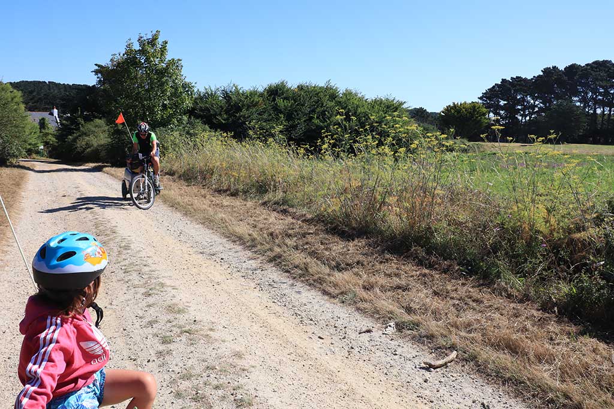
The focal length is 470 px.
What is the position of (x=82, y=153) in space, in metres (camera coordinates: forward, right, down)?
(35.94, -17.20, -3.95)

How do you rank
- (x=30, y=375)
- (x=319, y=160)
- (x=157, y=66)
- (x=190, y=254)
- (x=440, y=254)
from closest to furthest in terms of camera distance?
(x=30, y=375) → (x=440, y=254) → (x=190, y=254) → (x=319, y=160) → (x=157, y=66)

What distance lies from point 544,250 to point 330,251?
9.02 feet

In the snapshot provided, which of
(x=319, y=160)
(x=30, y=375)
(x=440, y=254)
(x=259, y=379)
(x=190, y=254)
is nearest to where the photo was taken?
(x=30, y=375)

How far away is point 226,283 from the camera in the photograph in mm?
6008

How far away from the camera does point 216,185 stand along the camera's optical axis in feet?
42.6

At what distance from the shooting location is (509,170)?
20.9 ft

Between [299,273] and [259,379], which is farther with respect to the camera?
[299,273]

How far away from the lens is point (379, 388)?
367 centimetres

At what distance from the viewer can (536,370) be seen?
366 centimetres

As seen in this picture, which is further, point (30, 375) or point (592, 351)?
point (592, 351)

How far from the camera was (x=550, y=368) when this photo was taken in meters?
3.67

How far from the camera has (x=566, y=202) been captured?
571cm

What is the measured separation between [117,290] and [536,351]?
14.9ft

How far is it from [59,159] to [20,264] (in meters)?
44.3

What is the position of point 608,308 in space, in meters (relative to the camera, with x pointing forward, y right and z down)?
(4.42, 2.84, 0.98)

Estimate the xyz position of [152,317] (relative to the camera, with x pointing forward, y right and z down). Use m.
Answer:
(4.86, -1.60, 1.17)

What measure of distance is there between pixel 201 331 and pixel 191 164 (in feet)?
38.9

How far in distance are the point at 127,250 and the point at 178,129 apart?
56.2 feet

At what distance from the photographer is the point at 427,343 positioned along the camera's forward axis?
4.31 meters

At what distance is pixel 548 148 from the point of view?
6684mm

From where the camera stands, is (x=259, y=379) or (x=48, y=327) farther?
(x=259, y=379)

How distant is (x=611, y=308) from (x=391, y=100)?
26.4 meters
